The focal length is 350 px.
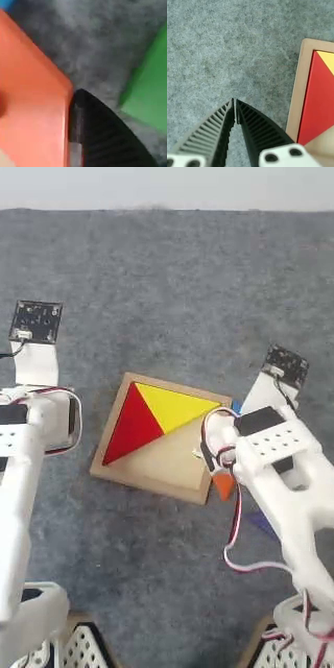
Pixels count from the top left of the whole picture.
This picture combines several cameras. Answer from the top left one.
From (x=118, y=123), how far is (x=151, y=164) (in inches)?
0.68

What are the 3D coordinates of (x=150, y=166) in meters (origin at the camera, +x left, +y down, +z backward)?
(-0.017, 0.021, -0.096)

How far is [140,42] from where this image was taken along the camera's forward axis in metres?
0.131

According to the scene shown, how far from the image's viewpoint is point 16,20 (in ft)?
0.425

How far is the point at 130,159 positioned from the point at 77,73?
0.047 meters

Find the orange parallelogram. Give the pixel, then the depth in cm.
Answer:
(32, 104), 11.4 cm

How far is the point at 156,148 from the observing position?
5.81 inches

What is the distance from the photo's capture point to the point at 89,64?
13.5 centimetres

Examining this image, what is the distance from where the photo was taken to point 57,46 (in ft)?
0.436

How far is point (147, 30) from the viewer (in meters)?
0.129

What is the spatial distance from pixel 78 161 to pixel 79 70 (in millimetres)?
41

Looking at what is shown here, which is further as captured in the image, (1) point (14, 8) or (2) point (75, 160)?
(2) point (75, 160)

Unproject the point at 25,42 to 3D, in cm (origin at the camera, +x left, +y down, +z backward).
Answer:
(1.8, -1.3, -10.8)

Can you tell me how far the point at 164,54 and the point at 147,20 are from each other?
0.013 m

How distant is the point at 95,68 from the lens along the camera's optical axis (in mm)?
136

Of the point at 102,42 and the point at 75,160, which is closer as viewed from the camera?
the point at 102,42

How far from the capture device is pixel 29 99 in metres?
0.114

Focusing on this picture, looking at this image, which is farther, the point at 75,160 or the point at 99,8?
the point at 75,160
